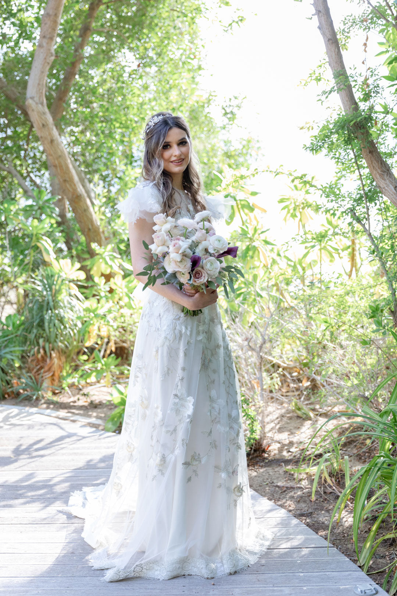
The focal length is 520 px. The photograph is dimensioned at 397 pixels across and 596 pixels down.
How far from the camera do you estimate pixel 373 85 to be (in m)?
2.69

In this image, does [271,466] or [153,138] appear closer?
[153,138]

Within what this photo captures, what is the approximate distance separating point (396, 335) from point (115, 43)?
640 centimetres

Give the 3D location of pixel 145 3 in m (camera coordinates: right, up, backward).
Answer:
(-0.71, 3.88, -6.80)

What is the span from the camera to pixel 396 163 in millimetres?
2922

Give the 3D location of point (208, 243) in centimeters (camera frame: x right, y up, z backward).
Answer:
(4, 21, -201)

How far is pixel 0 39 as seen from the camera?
21.2 ft

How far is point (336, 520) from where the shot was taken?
2.52 meters

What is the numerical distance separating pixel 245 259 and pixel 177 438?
2.20 m

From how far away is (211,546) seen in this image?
7.03 feet

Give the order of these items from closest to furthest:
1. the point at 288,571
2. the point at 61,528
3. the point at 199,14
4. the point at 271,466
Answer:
the point at 288,571, the point at 61,528, the point at 271,466, the point at 199,14

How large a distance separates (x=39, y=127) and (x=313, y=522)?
196 inches

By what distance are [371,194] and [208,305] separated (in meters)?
1.32

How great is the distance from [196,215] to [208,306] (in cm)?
44

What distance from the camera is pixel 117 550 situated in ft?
7.20

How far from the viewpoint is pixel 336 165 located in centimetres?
316

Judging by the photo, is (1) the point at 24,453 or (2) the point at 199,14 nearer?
(1) the point at 24,453

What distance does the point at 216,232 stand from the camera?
2387 mm

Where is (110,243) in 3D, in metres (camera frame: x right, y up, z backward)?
(-1.11, 0.68, -6.50)

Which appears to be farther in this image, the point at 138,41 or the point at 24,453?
the point at 138,41

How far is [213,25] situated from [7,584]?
5.79 m

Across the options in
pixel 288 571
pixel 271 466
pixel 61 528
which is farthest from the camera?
pixel 271 466

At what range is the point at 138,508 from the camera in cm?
221
